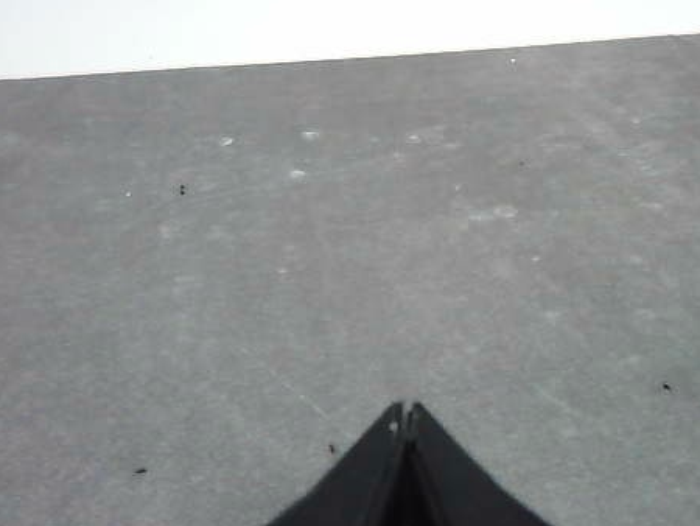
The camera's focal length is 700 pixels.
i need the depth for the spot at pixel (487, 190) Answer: approx. 46.3cm
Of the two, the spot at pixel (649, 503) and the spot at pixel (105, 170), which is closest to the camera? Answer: the spot at pixel (649, 503)
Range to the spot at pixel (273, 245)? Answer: approx. 41.8cm
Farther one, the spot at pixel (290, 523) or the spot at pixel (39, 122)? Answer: the spot at pixel (39, 122)
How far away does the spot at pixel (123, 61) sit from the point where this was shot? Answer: approx. 70.5cm
